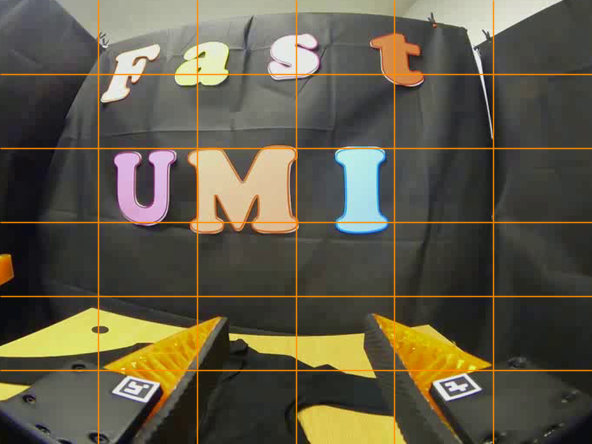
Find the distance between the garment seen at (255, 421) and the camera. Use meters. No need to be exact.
0.36 m.
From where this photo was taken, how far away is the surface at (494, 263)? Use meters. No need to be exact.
0.83 m.
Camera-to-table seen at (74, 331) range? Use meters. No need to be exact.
0.56 m.
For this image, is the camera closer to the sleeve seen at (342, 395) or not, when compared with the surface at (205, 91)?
Yes.
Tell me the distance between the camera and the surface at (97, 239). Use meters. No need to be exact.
0.89 m.
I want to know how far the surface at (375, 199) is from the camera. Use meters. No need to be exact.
0.84 m.
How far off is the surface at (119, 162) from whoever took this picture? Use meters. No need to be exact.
0.90 m.
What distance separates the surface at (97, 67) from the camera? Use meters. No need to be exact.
0.95 m.
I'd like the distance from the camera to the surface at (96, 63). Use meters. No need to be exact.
0.95 m.
